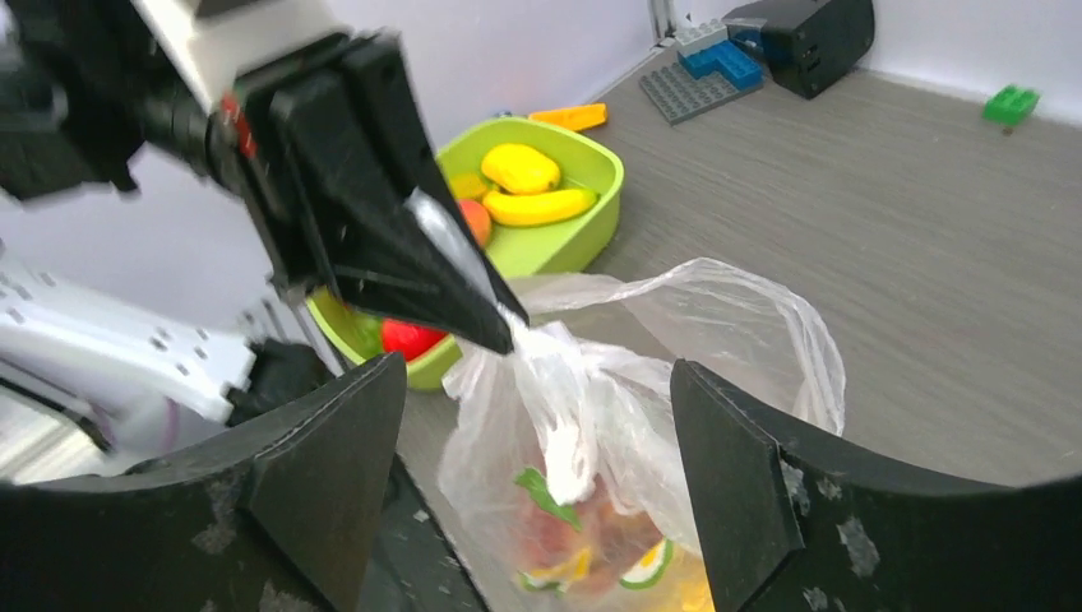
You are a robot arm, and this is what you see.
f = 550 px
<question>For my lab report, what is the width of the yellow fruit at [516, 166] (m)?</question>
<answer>0.064 metres</answer>
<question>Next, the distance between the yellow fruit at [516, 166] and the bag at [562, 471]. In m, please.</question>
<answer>0.530 metres</answer>
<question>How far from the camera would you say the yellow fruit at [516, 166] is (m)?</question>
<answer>0.698 metres</answer>
